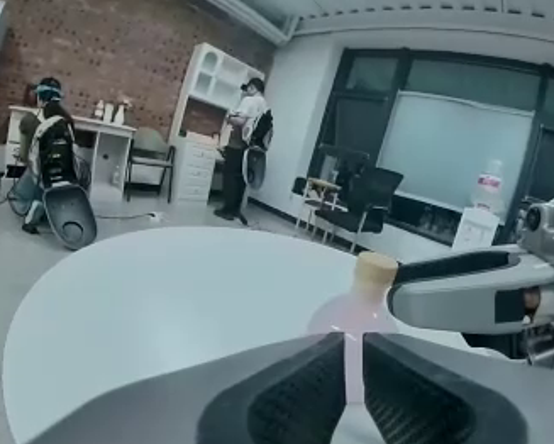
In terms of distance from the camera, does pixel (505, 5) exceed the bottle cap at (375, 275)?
Yep.

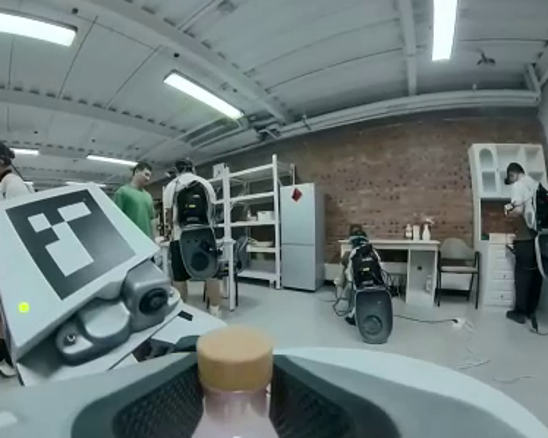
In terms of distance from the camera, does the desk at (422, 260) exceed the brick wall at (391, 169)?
Nope.

